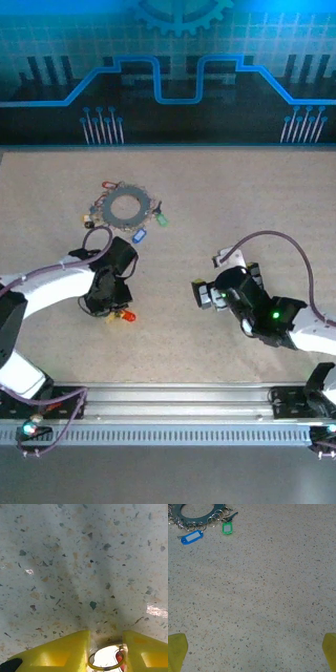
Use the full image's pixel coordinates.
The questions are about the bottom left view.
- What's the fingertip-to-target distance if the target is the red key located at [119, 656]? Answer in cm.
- 1.5 centimetres
